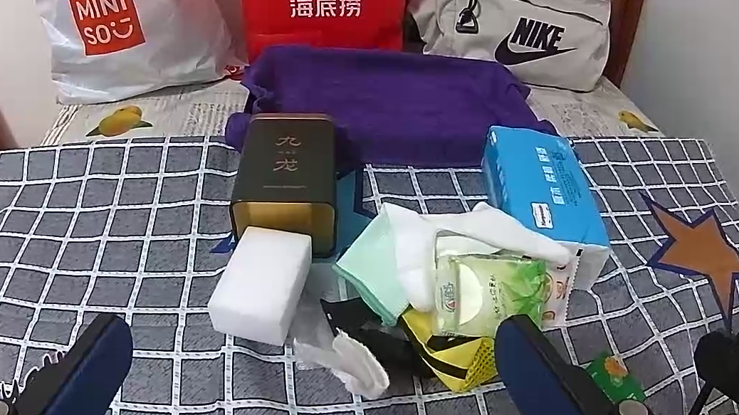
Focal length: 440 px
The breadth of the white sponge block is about 2.1 inches.
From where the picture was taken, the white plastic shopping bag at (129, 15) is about 17.7 inches away.
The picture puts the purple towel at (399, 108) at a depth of 20.6 inches.
